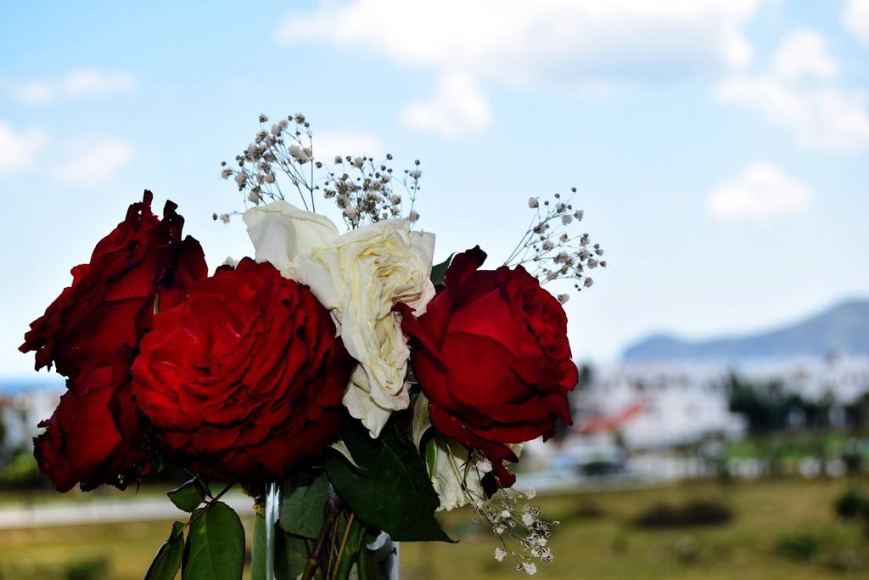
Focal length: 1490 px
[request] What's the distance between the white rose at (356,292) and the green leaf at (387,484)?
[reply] roughly 7.9 centimetres
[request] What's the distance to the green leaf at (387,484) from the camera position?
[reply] 57.7 centimetres.
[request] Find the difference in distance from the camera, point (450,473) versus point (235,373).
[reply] by 8.5 centimetres
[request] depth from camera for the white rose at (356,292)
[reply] About 55.2 centimetres from the camera.
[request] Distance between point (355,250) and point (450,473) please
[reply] 11.0 centimetres
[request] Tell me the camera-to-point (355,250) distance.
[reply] Depth: 55.9 centimetres.
